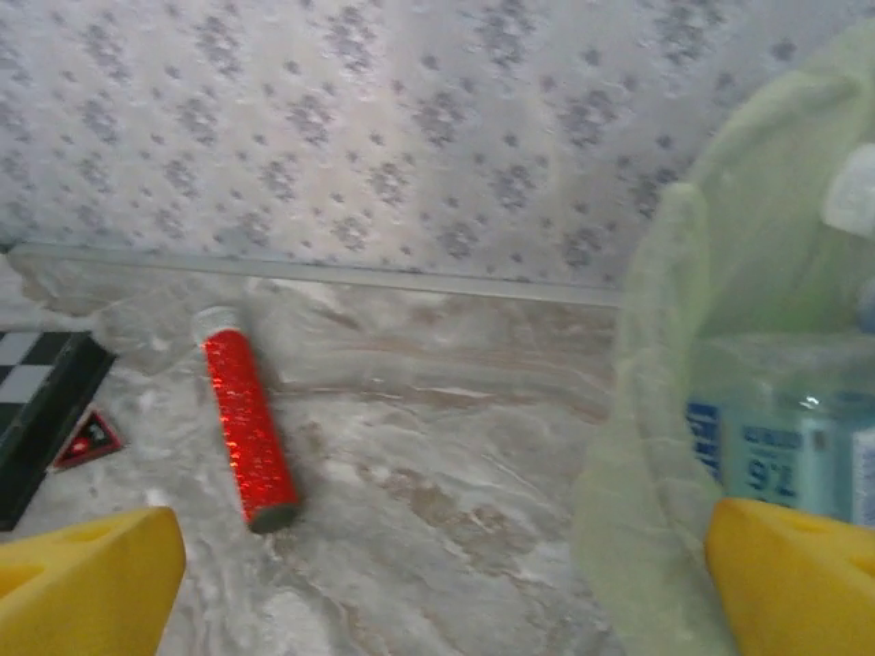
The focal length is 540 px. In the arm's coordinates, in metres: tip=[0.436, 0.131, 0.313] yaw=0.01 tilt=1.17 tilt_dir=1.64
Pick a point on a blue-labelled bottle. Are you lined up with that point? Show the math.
Blue-labelled bottle: at (766, 438)
Spot straight below the gripper: below the image
Gap right in the image ≈ 0.099 m
Gap up in the image ≈ 0.055 m
Image right, in the arm's axes = (cos(yaw), sin(yaw)) = (cos(0.01), sin(0.01)) = (1.000, 0.010)
Image up, in the arm's axes = (-sin(yaw), cos(yaw)) = (-0.010, 1.000)
Move = gap right · image right + gap up · image up = 0.099 · (1.000, 0.010) + 0.055 · (-0.010, 1.000) = (0.098, 0.056) m
New position = tip + move = (0.436, 0.131) + (0.098, 0.056) = (0.534, 0.187) m
Length of the move = √(0.098² + 0.056²) = 0.113 m
Lined up (within 0.02 m)? 0.113 ≥ 0.02, so no
